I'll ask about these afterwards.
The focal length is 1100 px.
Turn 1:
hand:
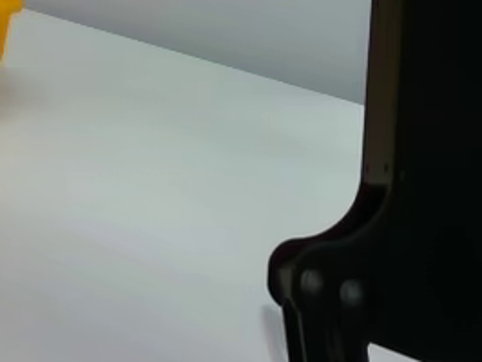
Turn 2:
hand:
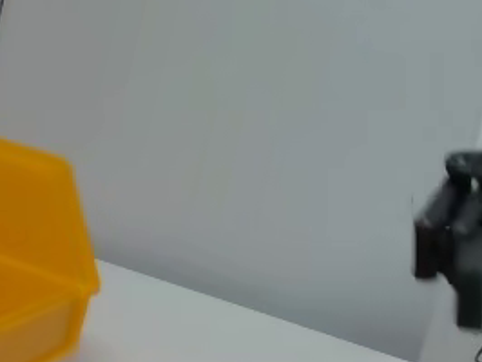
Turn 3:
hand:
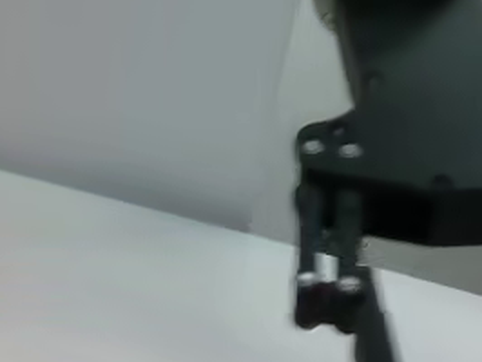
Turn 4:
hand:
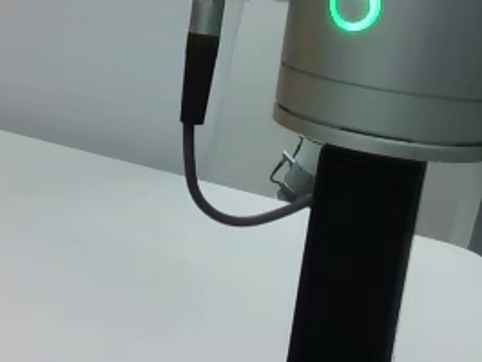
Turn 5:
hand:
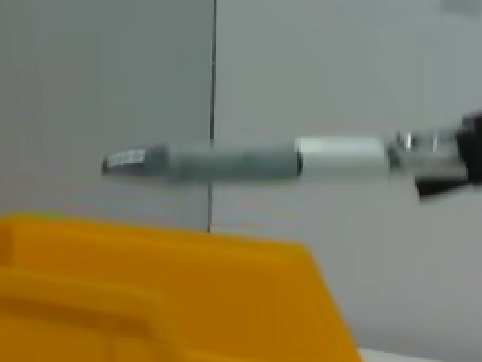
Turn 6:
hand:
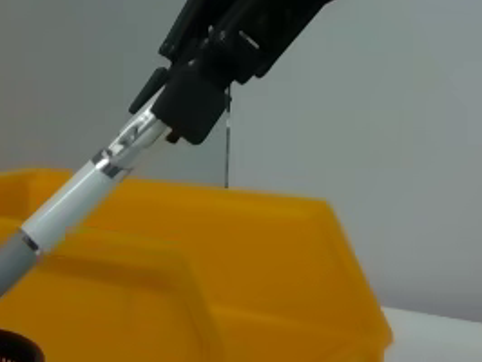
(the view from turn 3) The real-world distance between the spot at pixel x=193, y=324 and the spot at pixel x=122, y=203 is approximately 22.2 cm.
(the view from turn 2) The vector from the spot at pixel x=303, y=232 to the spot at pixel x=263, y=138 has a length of 8.0 cm.
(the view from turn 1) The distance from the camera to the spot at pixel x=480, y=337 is 24.9 cm.
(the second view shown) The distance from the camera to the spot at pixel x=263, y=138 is 87.4 cm.
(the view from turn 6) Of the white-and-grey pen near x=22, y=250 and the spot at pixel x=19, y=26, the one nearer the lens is the white-and-grey pen near x=22, y=250.
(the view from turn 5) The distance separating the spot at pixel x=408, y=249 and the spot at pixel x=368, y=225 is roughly 3.4 cm.
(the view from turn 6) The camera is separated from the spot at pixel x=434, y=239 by 83.5 cm.
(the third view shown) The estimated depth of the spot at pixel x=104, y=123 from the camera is 84.2 cm.
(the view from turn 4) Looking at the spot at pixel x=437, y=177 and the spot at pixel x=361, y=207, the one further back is the spot at pixel x=437, y=177.
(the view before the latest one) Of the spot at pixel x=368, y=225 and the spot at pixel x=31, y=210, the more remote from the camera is the spot at pixel x=368, y=225.
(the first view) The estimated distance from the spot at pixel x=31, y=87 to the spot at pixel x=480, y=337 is 43.7 cm.
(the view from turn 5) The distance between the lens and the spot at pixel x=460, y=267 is 83.0 cm.
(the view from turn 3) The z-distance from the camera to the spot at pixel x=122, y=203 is 81.5 cm.
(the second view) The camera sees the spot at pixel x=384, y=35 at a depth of 84.9 cm.
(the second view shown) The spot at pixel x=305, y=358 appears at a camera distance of 76.7 cm.
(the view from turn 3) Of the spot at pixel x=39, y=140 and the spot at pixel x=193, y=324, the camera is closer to the spot at pixel x=193, y=324.
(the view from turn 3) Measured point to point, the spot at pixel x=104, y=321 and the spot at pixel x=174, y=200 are 27.2 cm apart.
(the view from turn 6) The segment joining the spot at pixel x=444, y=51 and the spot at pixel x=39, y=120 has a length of 31.8 cm.
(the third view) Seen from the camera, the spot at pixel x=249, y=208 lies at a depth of 85.1 cm.
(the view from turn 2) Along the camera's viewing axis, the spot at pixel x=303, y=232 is 87.5 cm out.
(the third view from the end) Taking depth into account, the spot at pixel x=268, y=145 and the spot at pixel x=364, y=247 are 230.1 cm apart.
